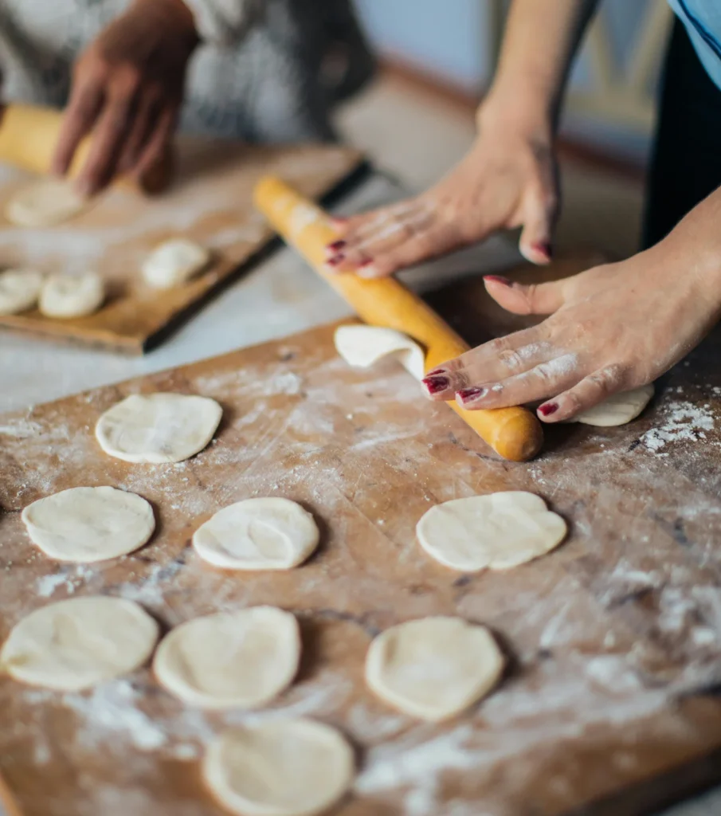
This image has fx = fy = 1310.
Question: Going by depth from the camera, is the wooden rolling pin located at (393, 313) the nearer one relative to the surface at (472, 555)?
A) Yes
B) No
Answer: B) No

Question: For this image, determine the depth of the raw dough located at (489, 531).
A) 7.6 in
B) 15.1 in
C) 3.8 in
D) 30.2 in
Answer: D) 30.2 in

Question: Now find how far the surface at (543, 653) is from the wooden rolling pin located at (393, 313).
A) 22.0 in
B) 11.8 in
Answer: B) 11.8 in

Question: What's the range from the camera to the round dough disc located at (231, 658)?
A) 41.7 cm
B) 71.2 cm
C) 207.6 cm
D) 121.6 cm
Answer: B) 71.2 cm

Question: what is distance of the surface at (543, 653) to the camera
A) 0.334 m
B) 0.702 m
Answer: B) 0.702 m

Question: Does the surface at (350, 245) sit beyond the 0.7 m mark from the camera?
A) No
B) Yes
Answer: B) Yes

